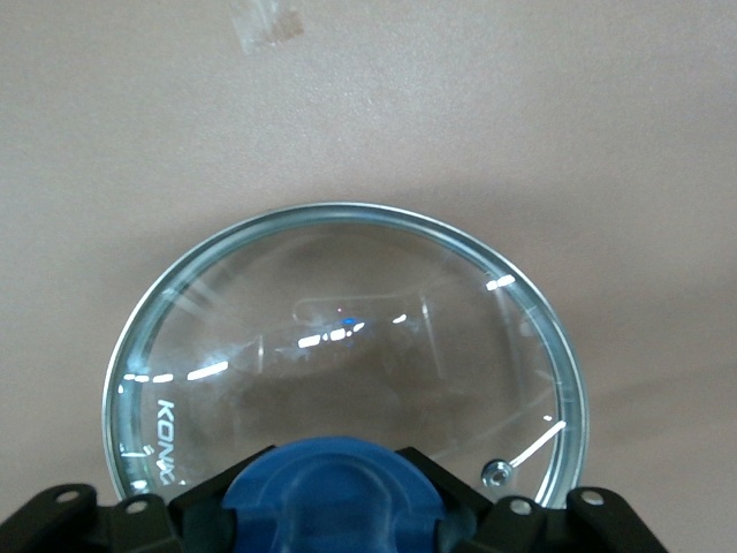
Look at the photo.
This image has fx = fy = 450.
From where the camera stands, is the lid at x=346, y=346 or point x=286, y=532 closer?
point x=286, y=532
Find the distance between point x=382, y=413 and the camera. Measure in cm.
about 20.9 cm
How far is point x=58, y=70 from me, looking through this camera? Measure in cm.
about 17.2 cm
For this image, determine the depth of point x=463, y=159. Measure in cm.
about 18.6 cm
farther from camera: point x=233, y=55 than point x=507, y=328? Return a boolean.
false
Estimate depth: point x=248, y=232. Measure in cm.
about 17.9 cm
